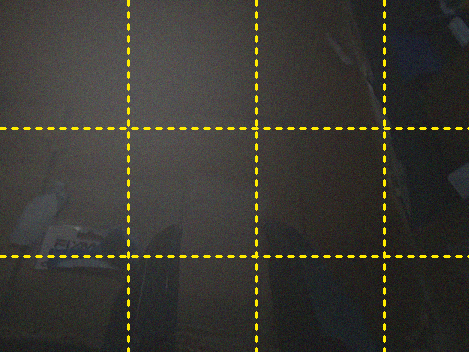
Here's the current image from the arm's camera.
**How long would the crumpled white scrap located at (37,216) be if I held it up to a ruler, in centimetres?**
About 7.9 cm.

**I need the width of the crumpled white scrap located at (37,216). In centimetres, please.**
It's about 3.3 cm across.

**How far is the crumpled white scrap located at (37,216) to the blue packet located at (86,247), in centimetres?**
It's about 6.4 cm.

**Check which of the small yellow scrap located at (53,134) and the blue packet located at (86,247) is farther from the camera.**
It would be the small yellow scrap.

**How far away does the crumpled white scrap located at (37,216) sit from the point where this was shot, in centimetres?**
Depth: 35.7 cm.

